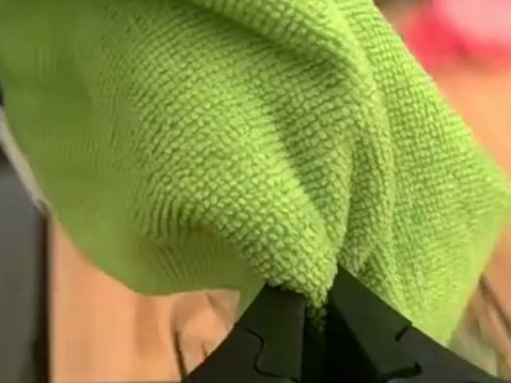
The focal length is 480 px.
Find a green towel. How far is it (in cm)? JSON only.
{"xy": [254, 154], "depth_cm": 9.8}
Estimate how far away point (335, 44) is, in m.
0.10
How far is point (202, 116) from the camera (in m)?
0.10
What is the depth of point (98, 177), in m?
0.13
